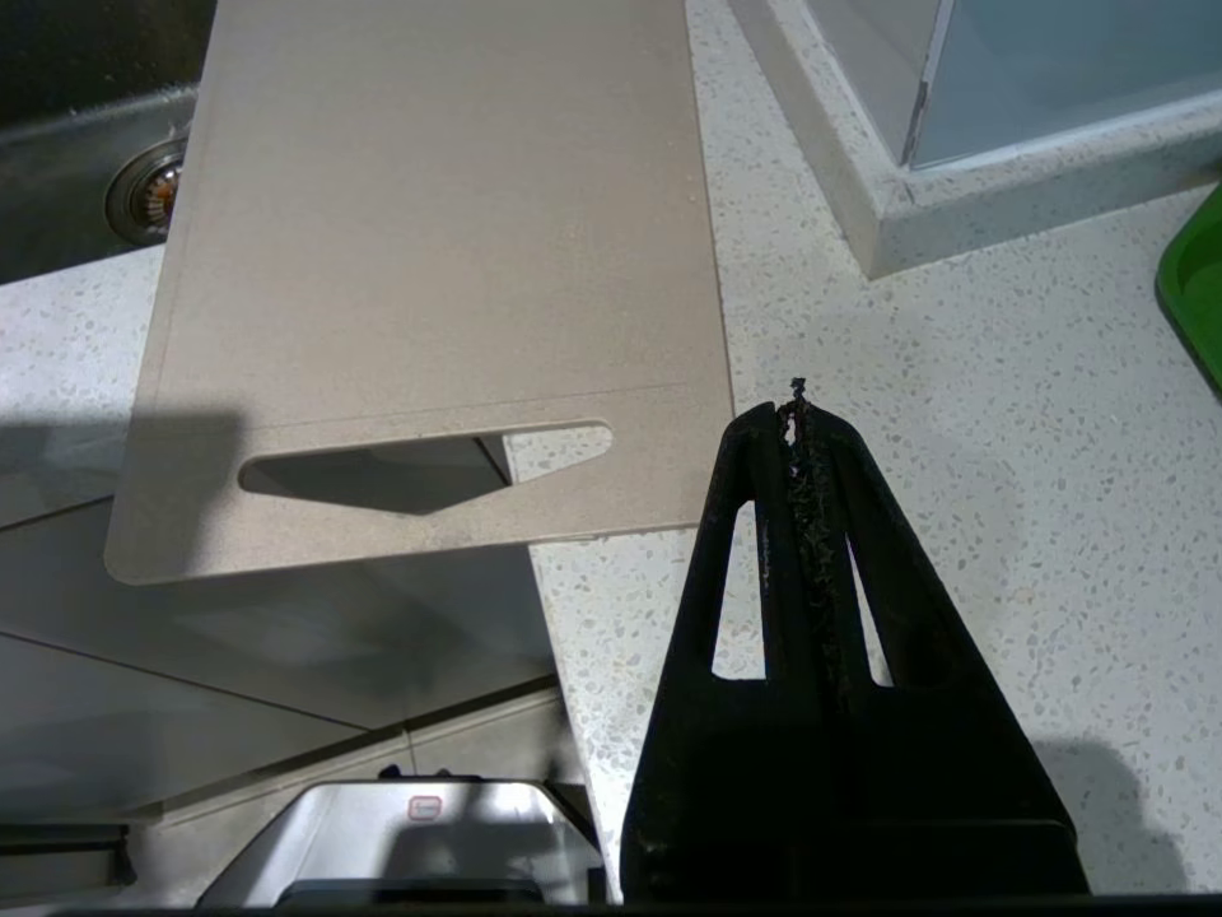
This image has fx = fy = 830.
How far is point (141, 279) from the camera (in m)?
0.383
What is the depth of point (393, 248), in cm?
38.5
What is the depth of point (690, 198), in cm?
39.4
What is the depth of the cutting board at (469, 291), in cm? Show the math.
Real span ≈ 25.8 cm
Endpoints: (158, 291), (717, 291)
Span in the image = 717 - 158 = 559 px
Depth = focal length × real span / span in the image = 830 × 25.8 / 559 = 38.3 cm
